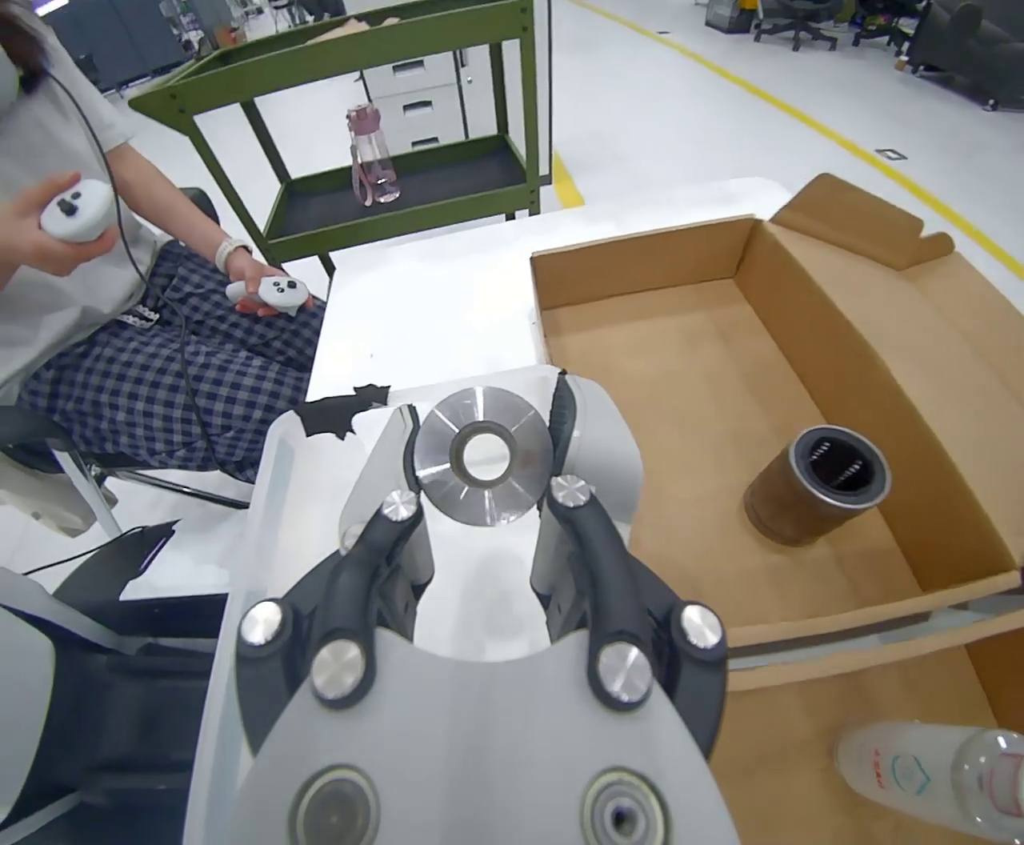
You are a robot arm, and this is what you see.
[request] how wide is the shiny silver metal disc at 484,500, more than 9 cm? Reply YES or NO.
[reply] NO
